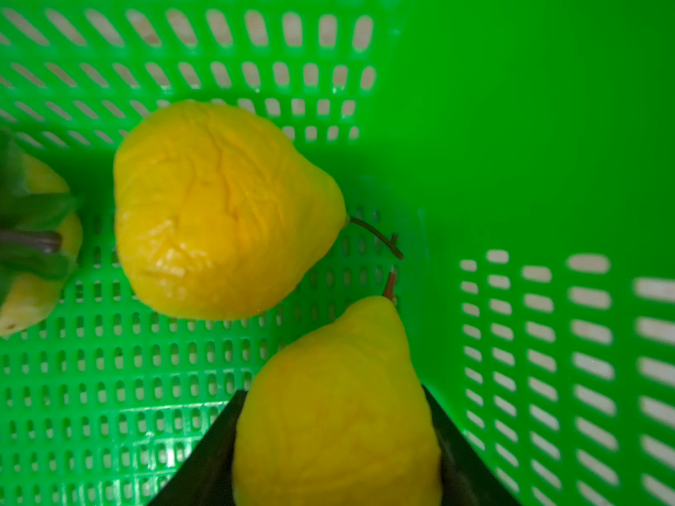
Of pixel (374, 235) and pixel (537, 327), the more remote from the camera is pixel (374, 235).
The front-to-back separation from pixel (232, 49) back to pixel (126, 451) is 4.9 centimetres.
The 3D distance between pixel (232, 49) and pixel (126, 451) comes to 13.5 centimetres.
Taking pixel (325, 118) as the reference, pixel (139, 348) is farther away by 2.3 centimetres.
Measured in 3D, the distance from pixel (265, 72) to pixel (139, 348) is 10.4 centimetres.
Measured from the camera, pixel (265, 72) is 6.7 centimetres away.
